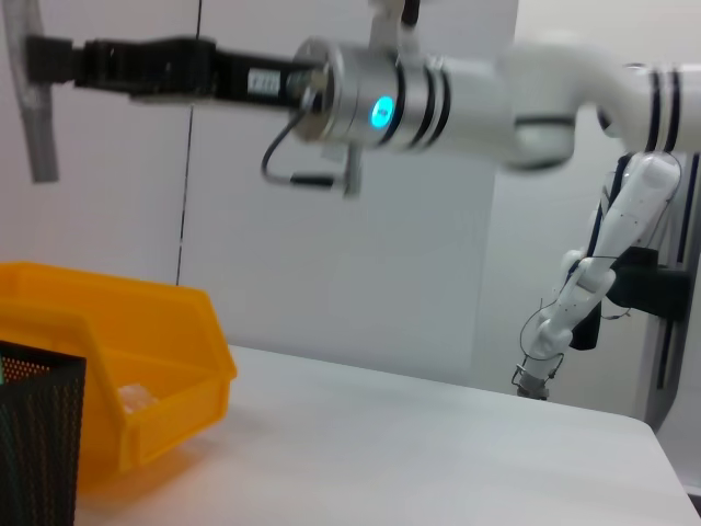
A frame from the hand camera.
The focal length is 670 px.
depth to the surface at [447, 31] (centimeters) ... 80
the surface at [64, 464] distance from lens (centimeters) ... 34
the surface at [688, 409] depth from viewpoint (centimeters) ... 185
the surface at [612, 357] z-depth (centimeters) ... 242
the surface at [107, 243] depth from viewpoint (centimeters) ... 89
distance from camera to the surface at [330, 358] (centimeters) ... 86
distance camera to the surface at [685, 217] (centimeters) ... 193
spatial distance the surface at [107, 243] to the surface at [64, 464] (centimeters) ... 59
